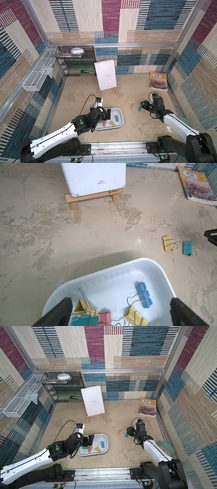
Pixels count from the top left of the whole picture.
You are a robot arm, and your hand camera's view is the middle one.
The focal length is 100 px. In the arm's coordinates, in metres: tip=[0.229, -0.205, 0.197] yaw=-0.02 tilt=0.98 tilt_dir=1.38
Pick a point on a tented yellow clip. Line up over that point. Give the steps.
Tented yellow clip: pixel (85, 307)
Spot straight below the gripper: (104, 302)
Error right in the picture ≈ -0.039 m
Error up in the picture ≈ -0.008 m
Picture right, in the arm's axes = (cos(yaw), sin(yaw)) = (cos(-0.02), sin(-0.02)) = (1.000, -0.020)
Picture up, in the arm's axes = (-sin(yaw), cos(yaw)) = (0.020, 1.000)
Move = error right · picture right + error up · picture up = -0.039 · (1.000, -0.020) + (-0.008) · (0.020, 1.000) = (-0.039, -0.007) m
Target = tip + move = (0.229, -0.205) + (-0.039, -0.007) = (0.190, -0.212) m
Distance to move = √((-0.039)² + (-0.007)²) = 0.040 m
Lined up before moving (within 0.02 m)? 0.040 ≥ 0.02, so no
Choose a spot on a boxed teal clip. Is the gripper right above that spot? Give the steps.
Boxed teal clip: pixel (83, 325)
Spot straight below the gripper: (104, 302)
Error right in the picture ≈ -0.039 m
Error up in the picture ≈ -0.037 m
Picture right, in the arm's axes = (cos(yaw), sin(yaw)) = (cos(-0.02), sin(-0.02)) = (1.000, -0.020)
Picture up, in the arm's axes = (-sin(yaw), cos(yaw)) = (0.020, 1.000)
Move = error right · picture right + error up · picture up = -0.039 · (1.000, -0.020) + (-0.037) · (0.020, 1.000) = (-0.040, -0.036) m
Target = tip + move = (0.229, -0.205) + (-0.040, -0.036) = (0.189, -0.241) m
Distance to move = √((-0.040)² + (-0.036)²) = 0.054 m
Lined up (within 0.02 m)? 0.054 ≥ 0.02, so no
